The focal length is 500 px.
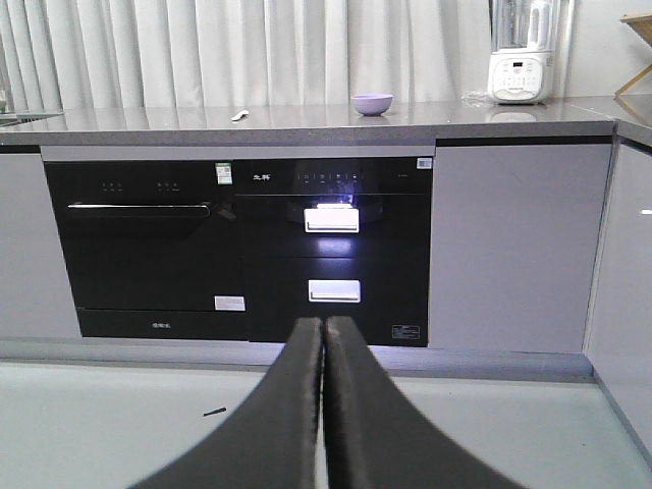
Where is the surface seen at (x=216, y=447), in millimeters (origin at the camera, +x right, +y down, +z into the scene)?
(-14, 29, 67)

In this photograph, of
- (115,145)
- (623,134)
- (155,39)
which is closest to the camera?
(623,134)

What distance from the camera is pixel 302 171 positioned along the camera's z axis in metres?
1.452

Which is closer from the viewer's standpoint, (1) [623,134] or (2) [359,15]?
(1) [623,134]

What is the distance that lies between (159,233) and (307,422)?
62.34 inches

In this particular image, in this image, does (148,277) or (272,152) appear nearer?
(272,152)

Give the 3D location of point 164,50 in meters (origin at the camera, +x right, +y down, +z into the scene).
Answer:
(-0.630, -0.707, 2.003)

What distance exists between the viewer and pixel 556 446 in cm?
132.6

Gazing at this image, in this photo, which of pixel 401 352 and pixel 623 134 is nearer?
pixel 623 134

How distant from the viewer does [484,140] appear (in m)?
1.360

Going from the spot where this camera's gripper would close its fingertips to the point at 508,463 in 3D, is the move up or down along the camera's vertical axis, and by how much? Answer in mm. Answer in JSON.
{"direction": "down", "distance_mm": 563}

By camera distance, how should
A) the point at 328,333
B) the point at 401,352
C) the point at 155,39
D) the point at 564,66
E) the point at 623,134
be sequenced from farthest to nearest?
the point at 155,39 > the point at 564,66 > the point at 401,352 > the point at 623,134 > the point at 328,333

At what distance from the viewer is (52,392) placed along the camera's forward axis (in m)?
1.640

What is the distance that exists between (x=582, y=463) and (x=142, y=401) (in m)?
1.254

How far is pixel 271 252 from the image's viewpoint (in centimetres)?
155.5

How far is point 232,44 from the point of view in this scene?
1978mm

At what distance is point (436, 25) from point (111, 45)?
4.247 ft

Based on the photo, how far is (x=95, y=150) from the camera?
1500 millimetres

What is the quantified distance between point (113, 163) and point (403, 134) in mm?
857

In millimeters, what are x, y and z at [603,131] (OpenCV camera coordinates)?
(723, -251, 1308)

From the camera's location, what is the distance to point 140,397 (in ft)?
5.264

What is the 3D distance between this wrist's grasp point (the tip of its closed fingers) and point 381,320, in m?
1.508

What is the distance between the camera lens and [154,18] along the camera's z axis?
1965 millimetres

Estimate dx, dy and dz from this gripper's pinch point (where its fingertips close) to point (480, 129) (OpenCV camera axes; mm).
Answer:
(417, -295, 1225)

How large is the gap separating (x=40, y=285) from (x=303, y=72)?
1.199 m

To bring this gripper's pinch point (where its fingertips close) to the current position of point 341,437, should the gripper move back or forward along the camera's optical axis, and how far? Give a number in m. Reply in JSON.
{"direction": "back", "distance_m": 0.042}

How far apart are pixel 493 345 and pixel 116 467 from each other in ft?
3.706
